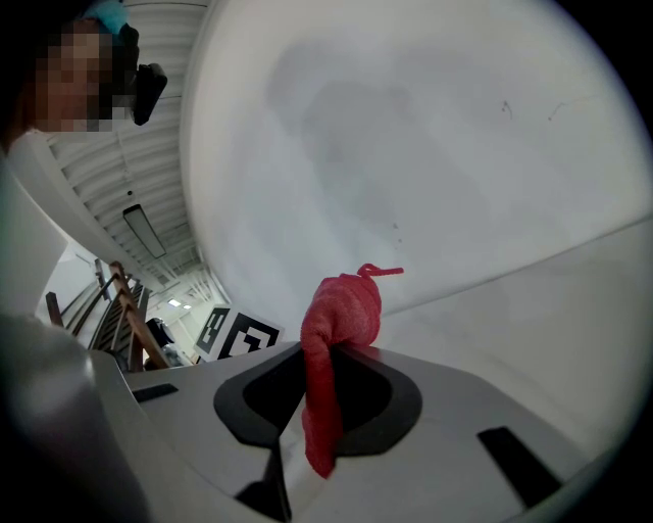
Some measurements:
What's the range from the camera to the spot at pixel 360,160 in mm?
240
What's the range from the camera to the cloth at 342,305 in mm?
102
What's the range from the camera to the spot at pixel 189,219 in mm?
1683
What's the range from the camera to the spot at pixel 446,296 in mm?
246
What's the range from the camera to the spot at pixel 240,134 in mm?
374
